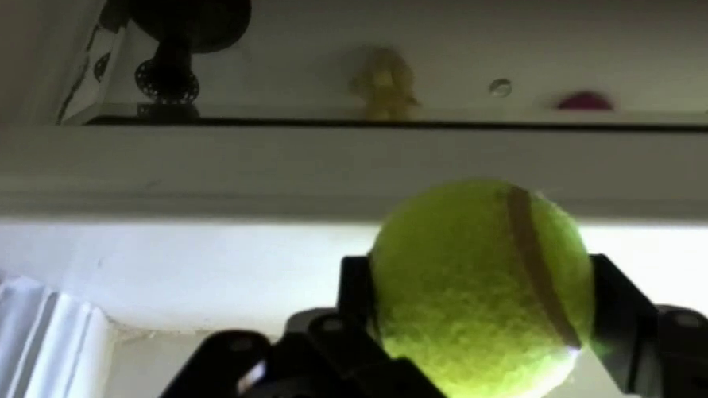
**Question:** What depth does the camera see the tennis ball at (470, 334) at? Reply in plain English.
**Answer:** It's about 0.131 metres away.

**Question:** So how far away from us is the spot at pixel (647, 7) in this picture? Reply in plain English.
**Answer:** 0.455 metres, roughly.

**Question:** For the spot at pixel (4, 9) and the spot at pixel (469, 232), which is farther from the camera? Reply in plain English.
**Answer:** Probably the spot at pixel (4, 9).

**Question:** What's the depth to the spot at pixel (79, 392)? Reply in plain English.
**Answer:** The camera is 0.215 metres from the spot at pixel (79, 392).

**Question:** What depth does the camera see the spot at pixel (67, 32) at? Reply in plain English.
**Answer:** 0.291 metres.

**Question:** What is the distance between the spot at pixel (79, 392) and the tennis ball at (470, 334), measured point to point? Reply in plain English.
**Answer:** The distance is about 0.158 metres.

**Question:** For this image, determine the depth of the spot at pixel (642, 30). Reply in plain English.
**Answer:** Maybe 0.471 metres.

